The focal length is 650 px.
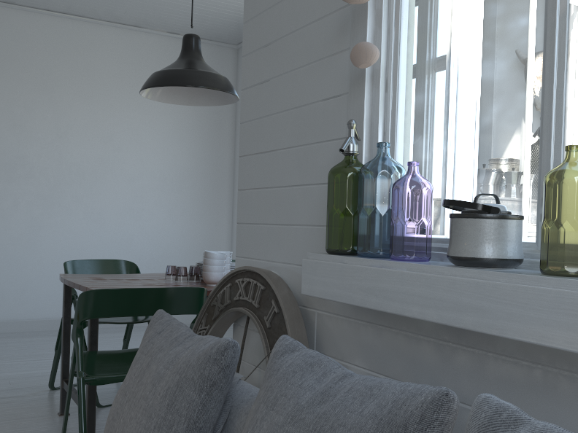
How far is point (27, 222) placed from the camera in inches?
290

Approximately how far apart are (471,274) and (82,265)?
160 inches

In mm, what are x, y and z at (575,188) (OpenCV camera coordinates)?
(3826, -374, 8654)

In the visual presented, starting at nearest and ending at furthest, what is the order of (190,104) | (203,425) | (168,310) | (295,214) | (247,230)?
(203,425), (295,214), (247,230), (168,310), (190,104)

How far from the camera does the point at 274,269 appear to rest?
2559 mm

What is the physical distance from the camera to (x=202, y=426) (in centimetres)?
169

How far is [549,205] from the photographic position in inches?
305

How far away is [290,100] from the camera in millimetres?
2496

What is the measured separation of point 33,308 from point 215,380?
6.34 m

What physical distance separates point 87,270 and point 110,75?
11.8ft

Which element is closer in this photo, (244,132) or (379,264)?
(379,264)

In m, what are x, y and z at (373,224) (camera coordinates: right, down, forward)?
(1.06, 0.11, 8.16)

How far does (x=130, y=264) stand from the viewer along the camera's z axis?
523 cm

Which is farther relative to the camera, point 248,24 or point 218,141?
point 218,141

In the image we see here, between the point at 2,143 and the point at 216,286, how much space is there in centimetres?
534

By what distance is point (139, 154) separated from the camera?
800 centimetres

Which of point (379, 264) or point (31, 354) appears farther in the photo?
point (31, 354)

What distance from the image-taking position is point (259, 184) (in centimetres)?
270

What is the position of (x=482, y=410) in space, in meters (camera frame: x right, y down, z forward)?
(0.31, 0.31, 1.02)

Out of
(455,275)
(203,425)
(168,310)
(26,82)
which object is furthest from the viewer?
(26,82)

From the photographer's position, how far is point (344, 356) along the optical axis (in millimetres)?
2117

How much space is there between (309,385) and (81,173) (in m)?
6.76

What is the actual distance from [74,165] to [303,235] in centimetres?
588
